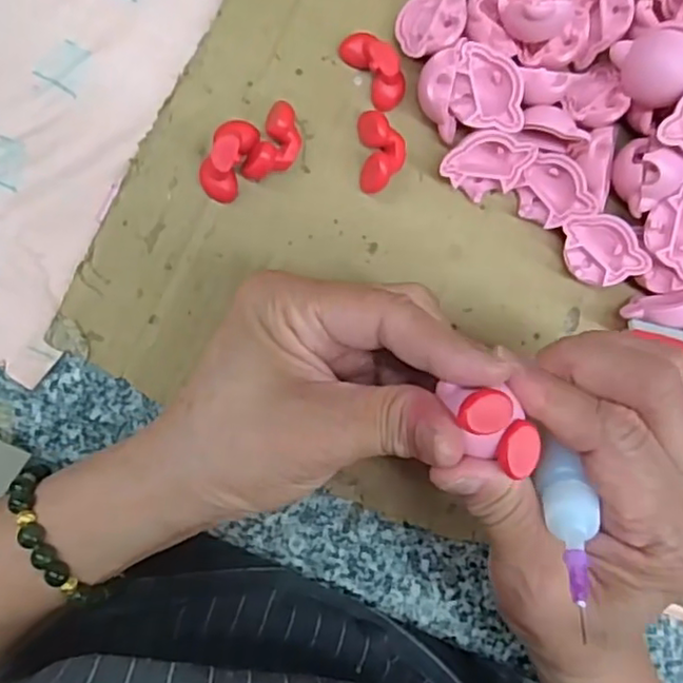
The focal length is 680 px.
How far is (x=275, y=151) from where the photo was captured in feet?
0.847

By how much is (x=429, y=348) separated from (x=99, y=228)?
143 millimetres

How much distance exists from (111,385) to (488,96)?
0.188 m

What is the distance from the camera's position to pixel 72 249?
0.861 ft

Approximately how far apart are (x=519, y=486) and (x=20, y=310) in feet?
0.632

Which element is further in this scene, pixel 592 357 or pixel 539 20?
pixel 539 20

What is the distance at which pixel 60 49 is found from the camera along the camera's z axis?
0.861ft

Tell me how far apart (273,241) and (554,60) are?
0.133 metres

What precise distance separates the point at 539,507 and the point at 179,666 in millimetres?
120

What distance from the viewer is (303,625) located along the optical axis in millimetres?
305

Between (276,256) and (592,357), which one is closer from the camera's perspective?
(592,357)

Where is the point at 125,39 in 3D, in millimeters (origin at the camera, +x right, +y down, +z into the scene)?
(-85, -119, 267)

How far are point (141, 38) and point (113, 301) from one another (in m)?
0.105

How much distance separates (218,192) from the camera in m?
0.265

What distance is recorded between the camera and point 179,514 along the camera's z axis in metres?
0.219

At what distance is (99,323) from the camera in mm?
262

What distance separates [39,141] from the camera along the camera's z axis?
26.2 cm

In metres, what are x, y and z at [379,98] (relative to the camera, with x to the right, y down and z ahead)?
(0.016, -0.098, 0.273)

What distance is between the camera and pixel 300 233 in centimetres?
27.4

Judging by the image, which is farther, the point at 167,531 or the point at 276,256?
the point at 276,256

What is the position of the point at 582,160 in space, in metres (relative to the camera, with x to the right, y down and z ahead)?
(0.097, -0.073, 0.273)
